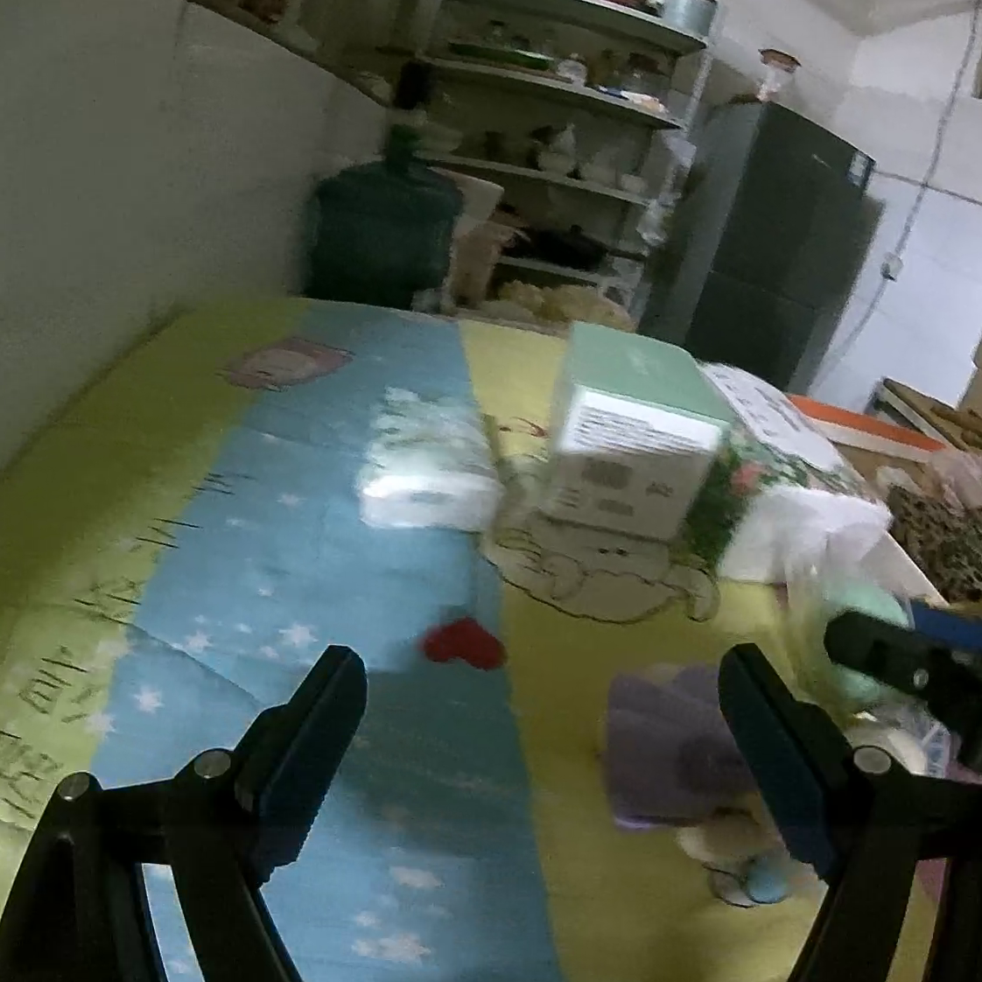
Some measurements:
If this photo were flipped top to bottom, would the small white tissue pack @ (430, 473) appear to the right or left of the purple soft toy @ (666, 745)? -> left
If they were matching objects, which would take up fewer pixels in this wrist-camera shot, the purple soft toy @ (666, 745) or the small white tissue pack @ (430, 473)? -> the small white tissue pack
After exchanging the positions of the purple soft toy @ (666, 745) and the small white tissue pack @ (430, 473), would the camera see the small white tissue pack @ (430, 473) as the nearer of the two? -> yes
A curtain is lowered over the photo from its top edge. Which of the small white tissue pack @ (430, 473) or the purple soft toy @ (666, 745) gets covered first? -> the small white tissue pack
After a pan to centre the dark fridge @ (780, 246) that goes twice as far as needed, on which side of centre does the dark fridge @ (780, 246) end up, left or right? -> left
